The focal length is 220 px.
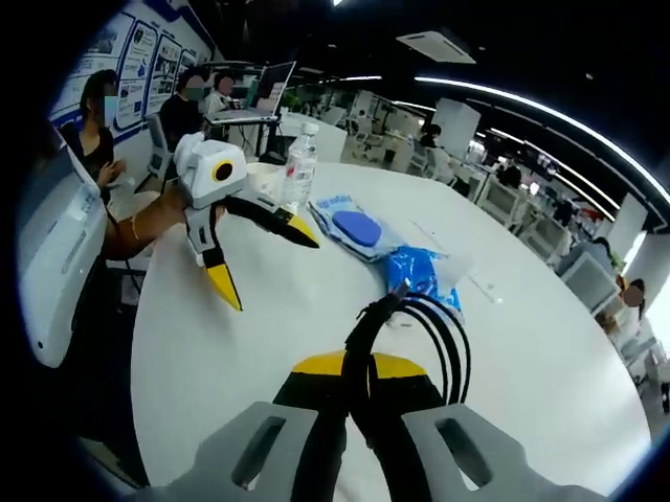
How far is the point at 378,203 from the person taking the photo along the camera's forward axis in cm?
60.1

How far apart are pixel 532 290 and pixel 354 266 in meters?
0.516

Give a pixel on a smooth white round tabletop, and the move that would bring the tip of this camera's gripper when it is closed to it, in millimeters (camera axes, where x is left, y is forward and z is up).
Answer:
[263, 344], offset (111, 80, -40)

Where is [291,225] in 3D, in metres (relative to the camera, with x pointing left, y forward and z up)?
(0.081, 0.267, 0.037)

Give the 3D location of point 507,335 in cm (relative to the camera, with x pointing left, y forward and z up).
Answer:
(-26.9, 31.3, -14.4)

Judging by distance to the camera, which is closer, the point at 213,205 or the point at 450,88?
the point at 213,205

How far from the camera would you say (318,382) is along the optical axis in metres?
0.077

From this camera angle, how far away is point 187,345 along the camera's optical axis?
6.66 inches

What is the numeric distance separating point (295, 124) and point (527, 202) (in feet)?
9.662

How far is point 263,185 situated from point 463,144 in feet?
18.828

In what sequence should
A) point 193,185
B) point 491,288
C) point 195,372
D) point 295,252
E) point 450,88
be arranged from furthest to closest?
point 450,88 → point 491,288 → point 295,252 → point 193,185 → point 195,372

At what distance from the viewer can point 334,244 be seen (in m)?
0.389

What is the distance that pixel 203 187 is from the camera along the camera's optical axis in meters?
0.190

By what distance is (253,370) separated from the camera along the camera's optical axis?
7.12 inches

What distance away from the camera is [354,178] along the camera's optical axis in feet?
2.402

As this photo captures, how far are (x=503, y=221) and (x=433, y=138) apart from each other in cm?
171.6

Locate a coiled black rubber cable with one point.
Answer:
(434,336)

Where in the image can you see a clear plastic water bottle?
(299, 166)

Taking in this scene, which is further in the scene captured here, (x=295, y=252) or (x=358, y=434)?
(x=295, y=252)

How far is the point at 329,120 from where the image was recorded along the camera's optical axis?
2.484 meters

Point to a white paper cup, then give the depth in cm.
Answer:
[263, 181], 39.1 cm
